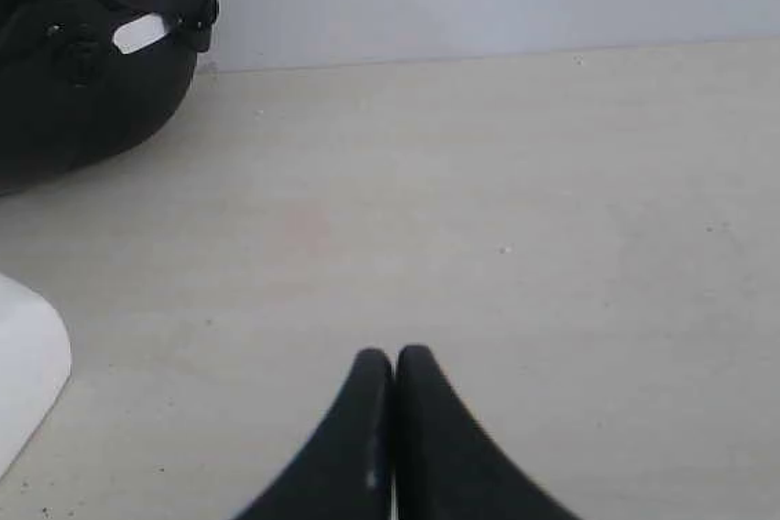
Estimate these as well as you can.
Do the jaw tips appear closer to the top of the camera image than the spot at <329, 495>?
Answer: Yes.
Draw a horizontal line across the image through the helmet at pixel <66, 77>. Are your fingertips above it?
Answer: No.
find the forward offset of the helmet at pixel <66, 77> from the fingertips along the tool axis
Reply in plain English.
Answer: In the gripper's forward direction, the gap from the tips to the helmet at pixel <66, 77> measures 326 millimetres.
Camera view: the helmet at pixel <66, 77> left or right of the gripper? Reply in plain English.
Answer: Relative to the gripper, the helmet at pixel <66, 77> is on the left.
